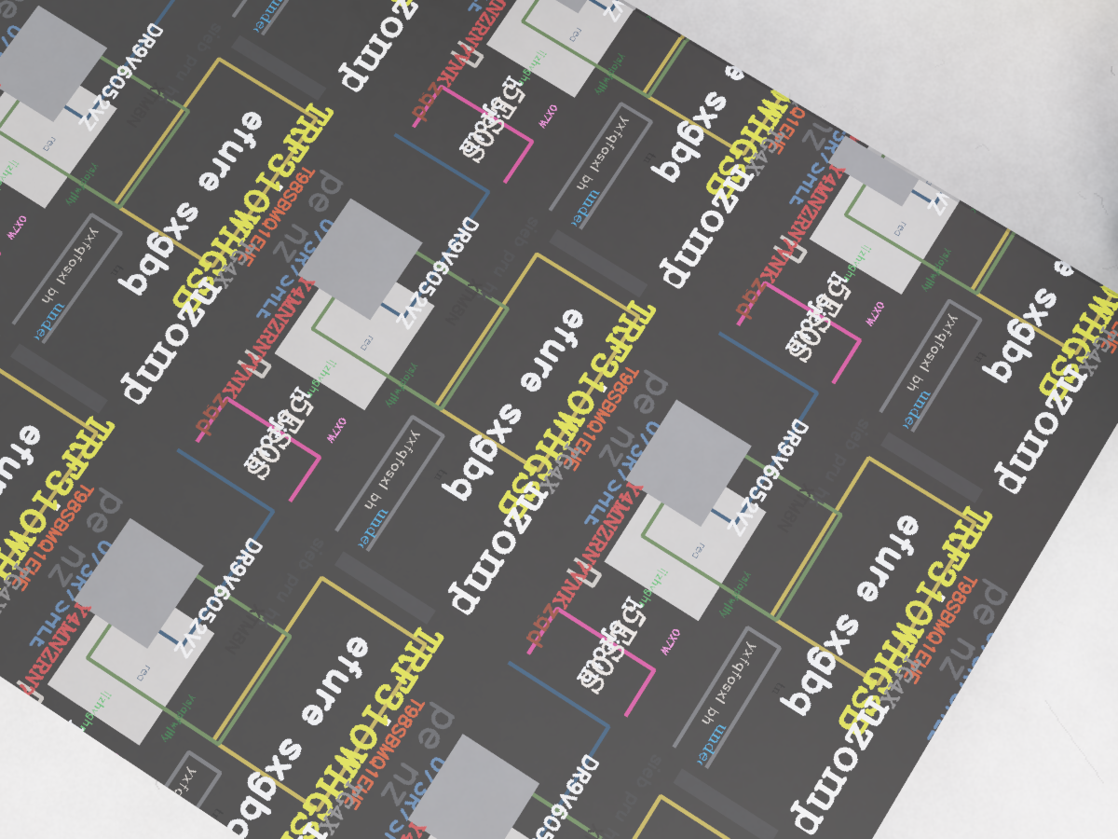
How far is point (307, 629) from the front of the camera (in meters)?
0.327

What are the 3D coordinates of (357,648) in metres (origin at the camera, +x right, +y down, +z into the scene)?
(-0.033, 0.038, 0.326)

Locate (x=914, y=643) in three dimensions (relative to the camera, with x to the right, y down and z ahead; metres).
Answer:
(0.059, 0.037, 0.327)

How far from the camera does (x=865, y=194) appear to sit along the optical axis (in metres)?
0.343

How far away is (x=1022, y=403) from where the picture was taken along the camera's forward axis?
0.335m

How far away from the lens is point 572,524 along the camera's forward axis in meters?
0.331

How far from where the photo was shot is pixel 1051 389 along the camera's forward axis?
1.102 feet

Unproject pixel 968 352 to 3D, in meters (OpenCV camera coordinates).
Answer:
(0.070, -0.011, 0.337)

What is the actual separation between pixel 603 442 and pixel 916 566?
5.6 cm

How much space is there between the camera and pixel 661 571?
12.96 inches

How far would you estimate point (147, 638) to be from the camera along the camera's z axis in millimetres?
327

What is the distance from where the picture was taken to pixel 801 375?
0.336m

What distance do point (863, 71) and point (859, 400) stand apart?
2.99 inches

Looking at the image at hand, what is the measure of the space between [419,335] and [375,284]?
0.46 inches

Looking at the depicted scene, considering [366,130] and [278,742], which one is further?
[366,130]

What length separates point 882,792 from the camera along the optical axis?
0.322m

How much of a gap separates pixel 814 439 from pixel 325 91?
104 mm

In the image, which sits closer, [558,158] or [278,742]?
[278,742]

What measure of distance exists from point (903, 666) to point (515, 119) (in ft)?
0.376

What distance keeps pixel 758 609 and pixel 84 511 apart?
0.114 meters
